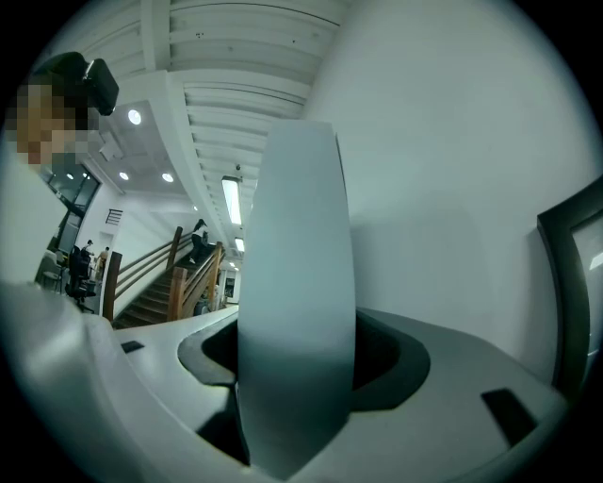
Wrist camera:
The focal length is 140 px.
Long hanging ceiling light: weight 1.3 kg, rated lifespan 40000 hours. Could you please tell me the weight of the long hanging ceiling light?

1.3 kg

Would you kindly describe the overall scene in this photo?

This is a wide-angle indoor view with dark rounded corners, showing a large pale grey upright piece in the center foreground. Behind it are a plain white wall, a white ribbed ceiling with lights, and a staircase on the left. A person with a blurred face is at the upper left, and a few other people can be seen in the background.

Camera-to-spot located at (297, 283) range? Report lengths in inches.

Looks like 3.4 inches.

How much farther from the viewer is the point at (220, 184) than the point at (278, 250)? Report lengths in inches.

Just about 73.4 inches.

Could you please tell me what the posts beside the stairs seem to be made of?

The posts beside the stairs appear to be made of wood.

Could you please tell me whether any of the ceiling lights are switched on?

Yes, they are on.

